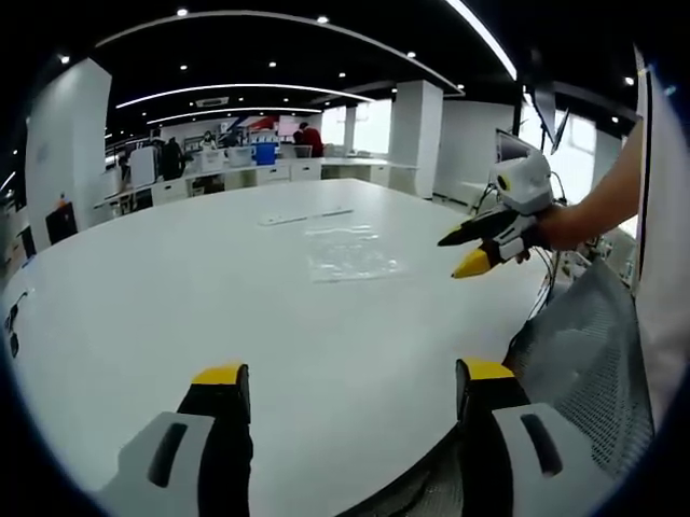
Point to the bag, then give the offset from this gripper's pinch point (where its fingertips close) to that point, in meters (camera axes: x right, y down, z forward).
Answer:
(346, 253), offset (-0.006, -0.061, 0.333)

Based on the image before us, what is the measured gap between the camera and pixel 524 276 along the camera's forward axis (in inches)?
16.59

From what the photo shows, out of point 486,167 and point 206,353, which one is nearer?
point 206,353

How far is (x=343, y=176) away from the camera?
3402 mm

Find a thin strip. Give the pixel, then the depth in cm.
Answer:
[305, 218], 63.3 cm

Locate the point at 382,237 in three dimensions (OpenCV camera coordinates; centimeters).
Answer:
(7.6, -5.2, 54.9)

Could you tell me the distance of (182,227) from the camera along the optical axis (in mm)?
537

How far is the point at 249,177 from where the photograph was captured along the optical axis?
2426mm

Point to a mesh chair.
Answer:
(589, 355)

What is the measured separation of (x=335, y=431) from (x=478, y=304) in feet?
0.958

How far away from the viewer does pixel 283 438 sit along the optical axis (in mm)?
143

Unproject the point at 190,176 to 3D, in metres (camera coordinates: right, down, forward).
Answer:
(-1.627, -0.840, 1.782)

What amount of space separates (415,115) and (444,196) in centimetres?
198.5

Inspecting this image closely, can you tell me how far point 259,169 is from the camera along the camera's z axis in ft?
7.171

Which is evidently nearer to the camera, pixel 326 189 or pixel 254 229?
pixel 254 229

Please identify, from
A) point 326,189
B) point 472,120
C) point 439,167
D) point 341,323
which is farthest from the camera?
point 439,167

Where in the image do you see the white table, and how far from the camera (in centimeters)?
(162,312), 24.7 centimeters

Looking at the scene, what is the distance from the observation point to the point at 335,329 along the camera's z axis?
0.899 feet

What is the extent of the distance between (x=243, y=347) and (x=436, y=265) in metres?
0.374

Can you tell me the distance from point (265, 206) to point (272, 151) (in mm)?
1956

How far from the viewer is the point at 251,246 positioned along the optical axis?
456 millimetres
